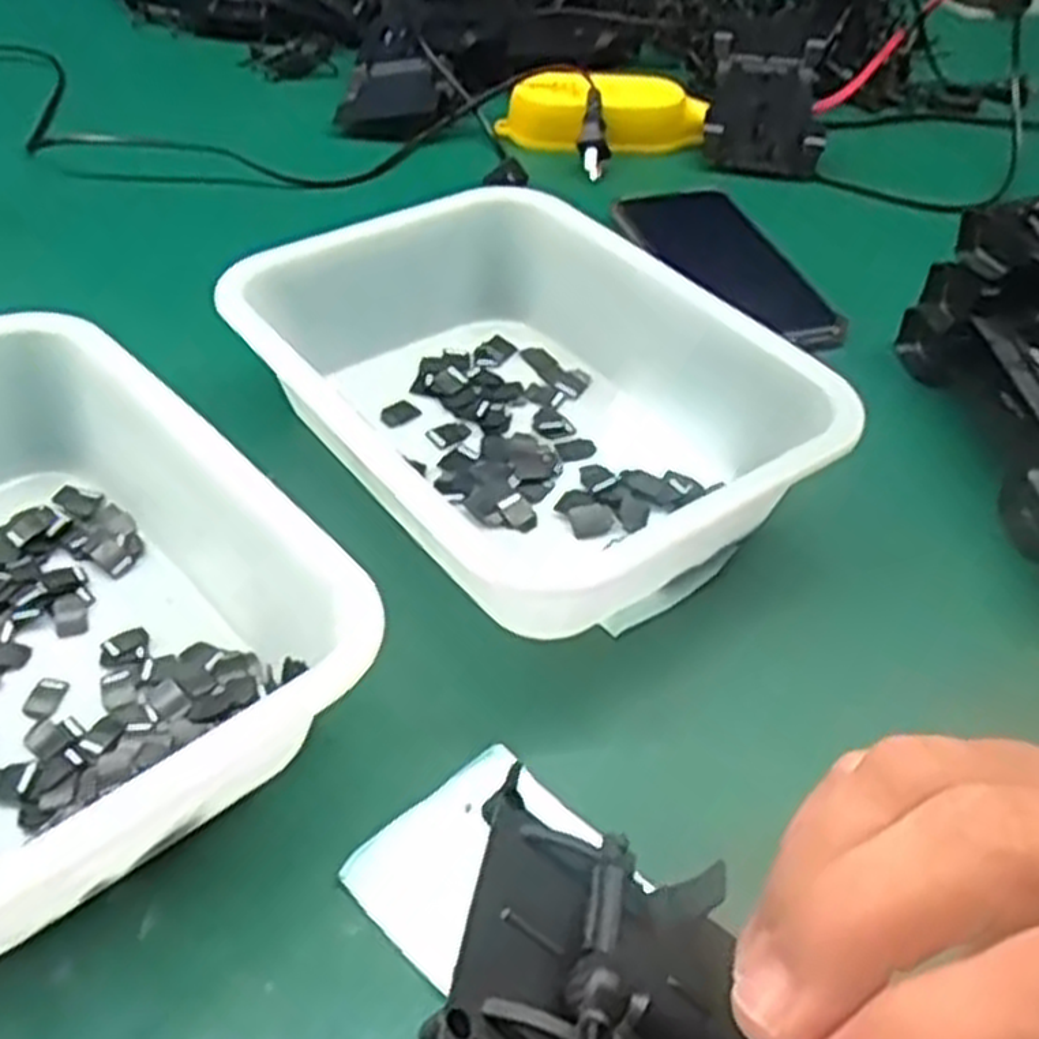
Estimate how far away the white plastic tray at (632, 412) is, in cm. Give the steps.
Edge pixels: (294, 241), (664, 611)
Real size ≈ 23.0 cm
Size in the image = √((664 − 294)² + (611 − 241)²) = 523 px
Focal length ≈ 1060 px
Depth = focal length × real size / size in the image = 1060 × 23.0 / 523 = 46.6 cm
